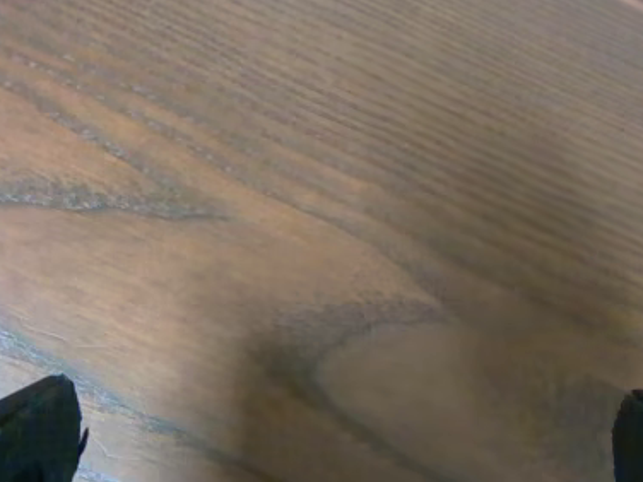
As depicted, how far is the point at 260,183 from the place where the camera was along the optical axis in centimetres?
18.8

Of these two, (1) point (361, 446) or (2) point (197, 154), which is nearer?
(1) point (361, 446)

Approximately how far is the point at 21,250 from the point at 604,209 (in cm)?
20.5

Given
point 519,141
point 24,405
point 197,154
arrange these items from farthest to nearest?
point 519,141, point 197,154, point 24,405

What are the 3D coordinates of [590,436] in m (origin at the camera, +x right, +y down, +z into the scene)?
(0.090, 0.065, 0.181)

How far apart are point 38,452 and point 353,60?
17.1 cm

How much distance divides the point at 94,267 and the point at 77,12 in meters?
0.094

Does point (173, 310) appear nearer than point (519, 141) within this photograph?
Yes

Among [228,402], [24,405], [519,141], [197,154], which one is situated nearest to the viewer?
[24,405]

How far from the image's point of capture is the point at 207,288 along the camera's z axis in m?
0.174

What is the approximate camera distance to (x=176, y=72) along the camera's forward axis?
7.71 inches

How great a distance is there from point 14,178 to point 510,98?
0.598 ft

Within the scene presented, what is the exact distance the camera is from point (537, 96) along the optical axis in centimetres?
22.4

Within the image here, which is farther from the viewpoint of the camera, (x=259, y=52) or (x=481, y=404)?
(x=259, y=52)

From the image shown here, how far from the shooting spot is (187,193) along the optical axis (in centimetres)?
18.2

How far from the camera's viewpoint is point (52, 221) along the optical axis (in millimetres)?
171

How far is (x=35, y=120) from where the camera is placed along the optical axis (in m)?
0.180

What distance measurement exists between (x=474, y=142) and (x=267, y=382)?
11.8cm

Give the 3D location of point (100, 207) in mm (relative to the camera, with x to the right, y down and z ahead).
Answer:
(-69, -10, 176)

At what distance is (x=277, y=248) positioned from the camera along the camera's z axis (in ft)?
0.598

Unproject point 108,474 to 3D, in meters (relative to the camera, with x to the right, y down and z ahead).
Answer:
(-0.057, 0.063, 0.153)

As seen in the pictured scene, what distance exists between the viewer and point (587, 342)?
0.192m

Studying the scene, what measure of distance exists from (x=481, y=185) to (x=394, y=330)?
2.61 inches
